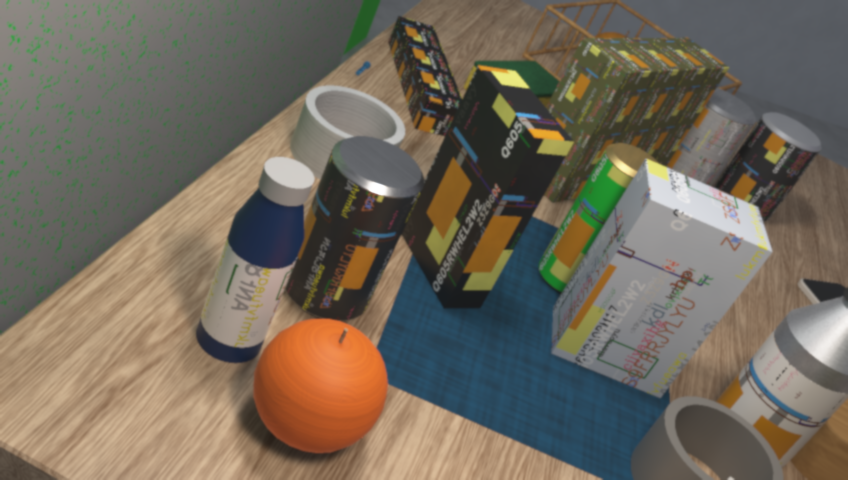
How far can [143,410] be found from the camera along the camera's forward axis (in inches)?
21.24

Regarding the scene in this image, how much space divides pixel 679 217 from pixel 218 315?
12.70 inches

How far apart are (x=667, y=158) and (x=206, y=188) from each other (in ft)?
1.775

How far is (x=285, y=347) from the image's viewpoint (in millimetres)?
532

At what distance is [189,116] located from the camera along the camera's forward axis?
101.8 cm

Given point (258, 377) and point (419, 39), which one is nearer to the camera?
point (258, 377)

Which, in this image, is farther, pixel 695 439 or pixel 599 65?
pixel 599 65

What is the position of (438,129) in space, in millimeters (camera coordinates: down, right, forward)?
(-113, 15, 943)

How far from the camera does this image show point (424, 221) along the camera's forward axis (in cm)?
74.9

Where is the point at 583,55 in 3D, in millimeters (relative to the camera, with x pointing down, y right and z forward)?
(-174, 151, 873)

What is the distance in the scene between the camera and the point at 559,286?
0.795 meters

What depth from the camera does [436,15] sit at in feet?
3.956

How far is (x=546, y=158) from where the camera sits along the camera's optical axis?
65.2 cm

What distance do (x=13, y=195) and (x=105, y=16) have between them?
162 mm

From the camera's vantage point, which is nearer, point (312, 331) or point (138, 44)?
point (312, 331)

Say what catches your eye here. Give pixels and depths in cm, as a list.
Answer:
- box [658,279]: 67.9 cm

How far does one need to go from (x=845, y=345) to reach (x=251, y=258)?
41.0 cm

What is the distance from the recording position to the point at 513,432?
64.4 centimetres
